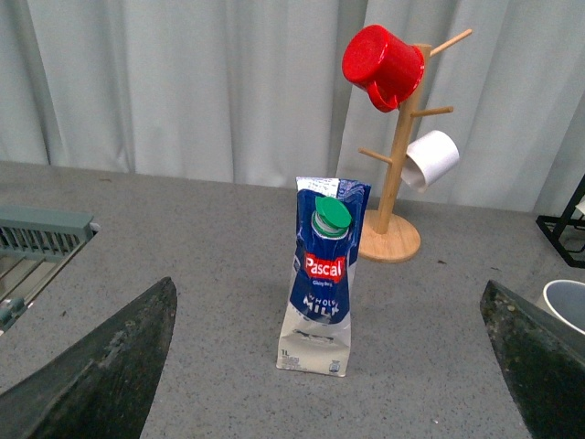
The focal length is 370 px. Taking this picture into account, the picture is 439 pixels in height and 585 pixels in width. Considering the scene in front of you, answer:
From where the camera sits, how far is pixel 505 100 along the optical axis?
597mm

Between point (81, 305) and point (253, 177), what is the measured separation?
391 millimetres

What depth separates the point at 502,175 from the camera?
2.192ft

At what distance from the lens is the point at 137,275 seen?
501 millimetres

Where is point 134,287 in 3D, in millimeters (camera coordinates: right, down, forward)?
(-208, 82, 481)

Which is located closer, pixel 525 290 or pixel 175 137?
pixel 525 290

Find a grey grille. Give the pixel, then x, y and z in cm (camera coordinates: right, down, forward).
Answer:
(41,238), at (-42.3, 2.1, 61.0)

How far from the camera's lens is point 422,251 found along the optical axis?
585 mm

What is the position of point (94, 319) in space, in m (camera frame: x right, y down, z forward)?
(-0.237, 0.113, 0.434)

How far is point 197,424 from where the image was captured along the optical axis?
0.34 meters

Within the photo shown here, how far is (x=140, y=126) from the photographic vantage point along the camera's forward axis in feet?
2.28

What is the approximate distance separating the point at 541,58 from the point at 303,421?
61.6cm

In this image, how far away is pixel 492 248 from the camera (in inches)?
23.81

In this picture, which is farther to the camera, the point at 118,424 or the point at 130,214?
the point at 130,214

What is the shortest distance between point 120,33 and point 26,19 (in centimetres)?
16.5

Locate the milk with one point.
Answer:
(320, 284)

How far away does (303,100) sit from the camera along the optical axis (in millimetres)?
626

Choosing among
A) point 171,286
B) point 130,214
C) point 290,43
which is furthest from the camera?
point 130,214

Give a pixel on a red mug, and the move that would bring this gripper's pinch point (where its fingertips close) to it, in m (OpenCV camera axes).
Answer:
(383, 67), offset (0.088, -0.190, 0.293)

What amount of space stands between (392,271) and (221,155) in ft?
1.27
